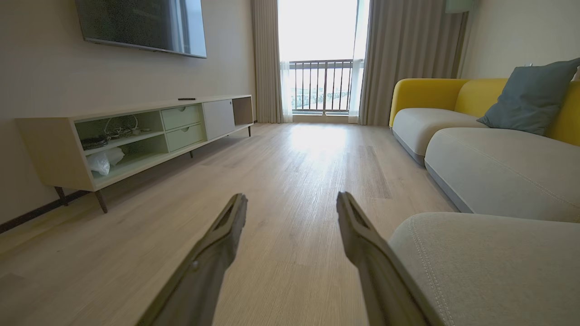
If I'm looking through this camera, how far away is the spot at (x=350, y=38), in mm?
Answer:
3127 millimetres
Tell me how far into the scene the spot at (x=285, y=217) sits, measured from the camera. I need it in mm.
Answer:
1087 millimetres
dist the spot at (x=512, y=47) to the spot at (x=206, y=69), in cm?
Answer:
287.0 centimetres
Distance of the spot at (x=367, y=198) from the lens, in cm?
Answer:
122.8 centimetres
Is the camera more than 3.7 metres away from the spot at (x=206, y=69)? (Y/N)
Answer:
N
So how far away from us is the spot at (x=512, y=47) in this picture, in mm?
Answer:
1872 millimetres
